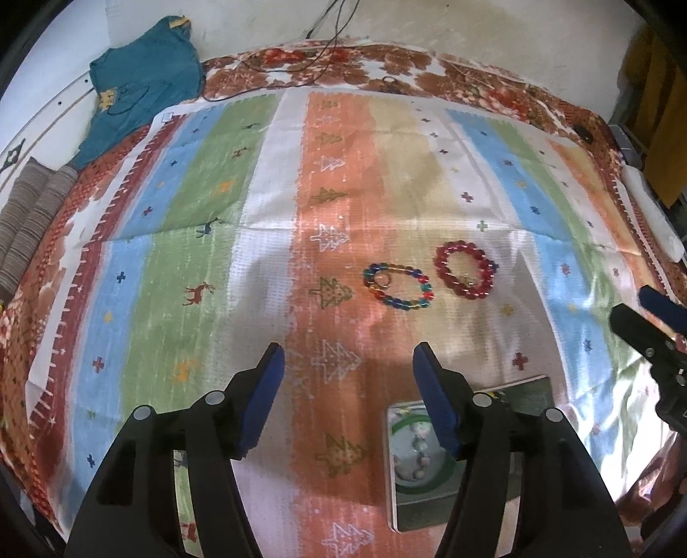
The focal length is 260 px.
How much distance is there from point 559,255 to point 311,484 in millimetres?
419

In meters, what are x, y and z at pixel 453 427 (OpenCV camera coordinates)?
(0.033, 0.045, 0.068)

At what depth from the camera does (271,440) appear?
17.8cm

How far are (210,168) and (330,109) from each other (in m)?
0.258

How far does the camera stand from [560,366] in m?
0.208

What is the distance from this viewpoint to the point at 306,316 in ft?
0.786

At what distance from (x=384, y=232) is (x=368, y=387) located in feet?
0.557

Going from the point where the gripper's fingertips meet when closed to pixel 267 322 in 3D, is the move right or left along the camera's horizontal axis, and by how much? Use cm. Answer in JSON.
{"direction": "left", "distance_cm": 7.3}

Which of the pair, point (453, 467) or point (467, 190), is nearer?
point (453, 467)

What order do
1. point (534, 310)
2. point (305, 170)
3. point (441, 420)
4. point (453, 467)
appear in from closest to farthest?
point (441, 420) → point (453, 467) → point (534, 310) → point (305, 170)

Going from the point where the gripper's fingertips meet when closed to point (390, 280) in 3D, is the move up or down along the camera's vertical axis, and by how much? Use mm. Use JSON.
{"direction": "up", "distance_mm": 37}

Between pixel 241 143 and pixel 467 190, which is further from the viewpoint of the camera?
pixel 241 143

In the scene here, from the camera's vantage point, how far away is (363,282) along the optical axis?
10.42 inches

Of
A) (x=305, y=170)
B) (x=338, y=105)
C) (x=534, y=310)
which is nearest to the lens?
(x=534, y=310)

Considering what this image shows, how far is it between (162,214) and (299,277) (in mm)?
229

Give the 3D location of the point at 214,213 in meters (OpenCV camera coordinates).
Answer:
(-0.166, -0.087, 0.291)

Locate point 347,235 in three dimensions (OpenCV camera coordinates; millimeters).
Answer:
(-1, -54, 291)

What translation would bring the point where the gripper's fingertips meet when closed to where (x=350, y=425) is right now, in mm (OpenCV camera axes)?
(2, 82, 64)

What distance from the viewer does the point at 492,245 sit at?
295 mm

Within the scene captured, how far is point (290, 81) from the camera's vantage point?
1.691ft

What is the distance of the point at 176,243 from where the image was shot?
10.54 inches

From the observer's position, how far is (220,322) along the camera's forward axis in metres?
0.228

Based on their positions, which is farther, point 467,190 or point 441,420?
point 467,190

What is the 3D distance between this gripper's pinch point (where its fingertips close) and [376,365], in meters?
0.104

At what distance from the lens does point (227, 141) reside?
37.3cm

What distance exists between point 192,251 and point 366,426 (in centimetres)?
25.7

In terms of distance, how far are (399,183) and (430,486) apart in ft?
1.159
